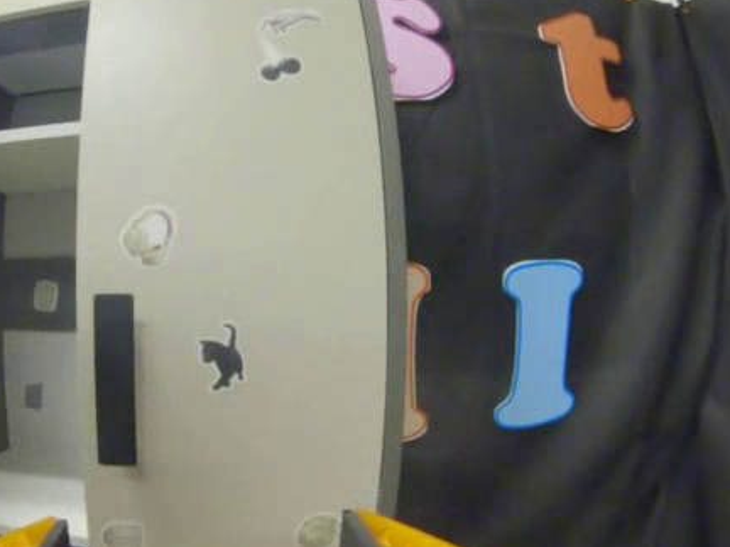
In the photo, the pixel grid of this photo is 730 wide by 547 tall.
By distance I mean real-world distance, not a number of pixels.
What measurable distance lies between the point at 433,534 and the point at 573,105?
0.93 metres

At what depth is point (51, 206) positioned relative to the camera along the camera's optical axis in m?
0.71

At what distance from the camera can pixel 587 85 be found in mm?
966

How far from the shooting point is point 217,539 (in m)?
0.42

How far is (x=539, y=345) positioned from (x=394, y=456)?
0.55m

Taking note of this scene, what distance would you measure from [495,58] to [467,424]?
742mm

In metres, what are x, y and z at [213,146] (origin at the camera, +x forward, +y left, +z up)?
(0.445, 0.126, 0.127)

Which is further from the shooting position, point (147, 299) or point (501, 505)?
point (501, 505)

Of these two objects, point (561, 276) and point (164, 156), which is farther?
point (561, 276)

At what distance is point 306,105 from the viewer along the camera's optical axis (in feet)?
1.52

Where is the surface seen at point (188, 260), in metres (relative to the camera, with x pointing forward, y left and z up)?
(0.433, 0.146, 0.013)

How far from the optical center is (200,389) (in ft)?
1.40

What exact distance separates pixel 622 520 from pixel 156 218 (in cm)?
114.6

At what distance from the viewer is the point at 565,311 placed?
944mm

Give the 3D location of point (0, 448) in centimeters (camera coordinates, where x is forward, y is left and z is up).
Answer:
(63.4, 52.6, -30.2)

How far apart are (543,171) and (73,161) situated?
2.524 ft

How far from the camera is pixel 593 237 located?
956 millimetres

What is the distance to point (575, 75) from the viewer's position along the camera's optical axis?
96.2 cm

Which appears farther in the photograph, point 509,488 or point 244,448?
point 509,488

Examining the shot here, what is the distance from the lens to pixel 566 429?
0.95 metres

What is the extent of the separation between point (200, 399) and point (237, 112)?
28.6 centimetres
